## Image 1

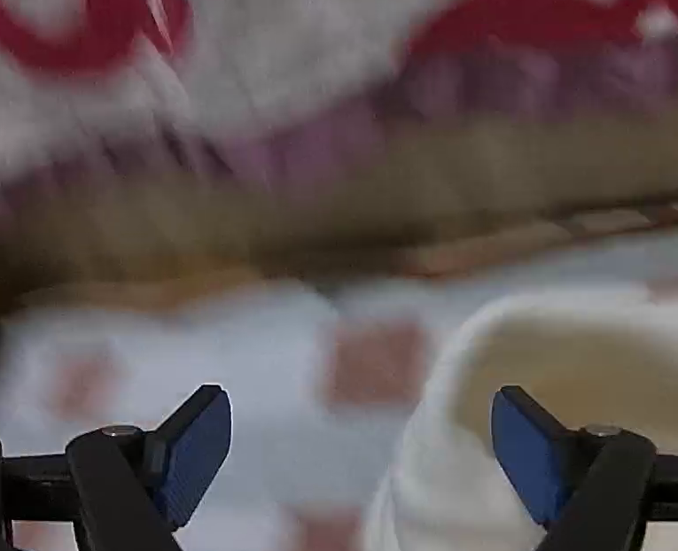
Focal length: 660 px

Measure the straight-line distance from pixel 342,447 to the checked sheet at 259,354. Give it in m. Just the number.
0.09

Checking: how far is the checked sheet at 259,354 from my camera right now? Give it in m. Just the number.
0.41

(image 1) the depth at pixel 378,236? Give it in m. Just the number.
0.44

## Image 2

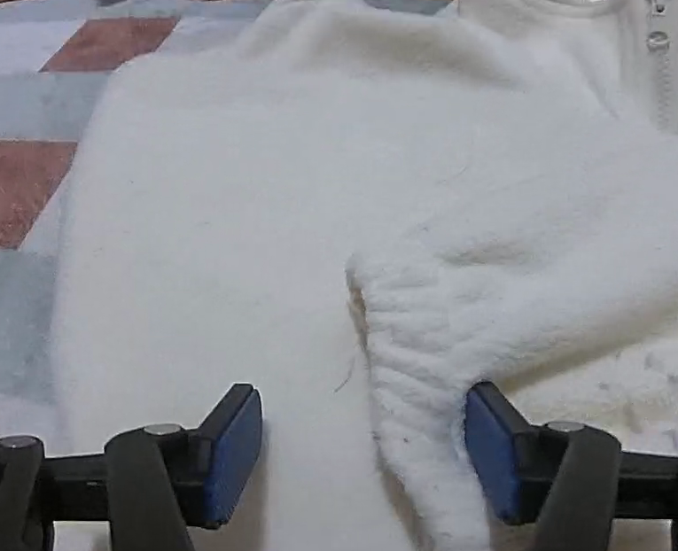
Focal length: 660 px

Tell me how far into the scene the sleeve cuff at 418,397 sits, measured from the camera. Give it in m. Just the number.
0.15

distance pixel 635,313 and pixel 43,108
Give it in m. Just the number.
0.30

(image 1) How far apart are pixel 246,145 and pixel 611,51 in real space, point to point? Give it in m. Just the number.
0.24

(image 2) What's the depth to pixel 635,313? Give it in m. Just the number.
0.16

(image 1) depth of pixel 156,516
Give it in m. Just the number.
0.08

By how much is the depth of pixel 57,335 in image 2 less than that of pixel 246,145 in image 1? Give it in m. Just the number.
0.27

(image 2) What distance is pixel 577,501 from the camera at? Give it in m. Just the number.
0.08

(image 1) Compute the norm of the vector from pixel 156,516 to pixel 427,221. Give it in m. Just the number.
0.37

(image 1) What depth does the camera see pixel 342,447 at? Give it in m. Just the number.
0.34

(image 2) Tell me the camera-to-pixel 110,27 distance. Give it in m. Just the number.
0.38

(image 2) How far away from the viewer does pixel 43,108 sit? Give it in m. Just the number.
0.32

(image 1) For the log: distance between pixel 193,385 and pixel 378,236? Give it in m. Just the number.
0.16

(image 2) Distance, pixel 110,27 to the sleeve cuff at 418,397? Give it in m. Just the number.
0.33

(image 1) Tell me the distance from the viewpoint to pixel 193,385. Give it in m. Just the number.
0.41

